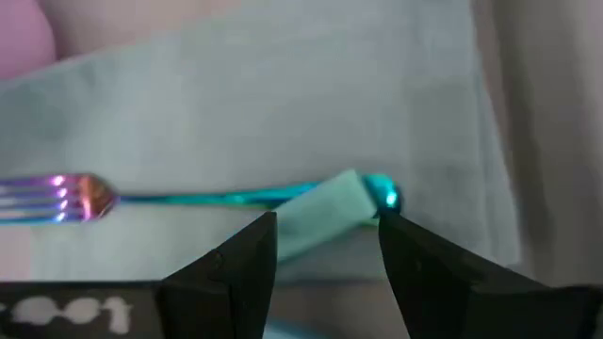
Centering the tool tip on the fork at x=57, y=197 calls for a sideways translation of 14.0 cm left.
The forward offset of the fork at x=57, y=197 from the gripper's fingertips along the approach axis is 4.7 cm.
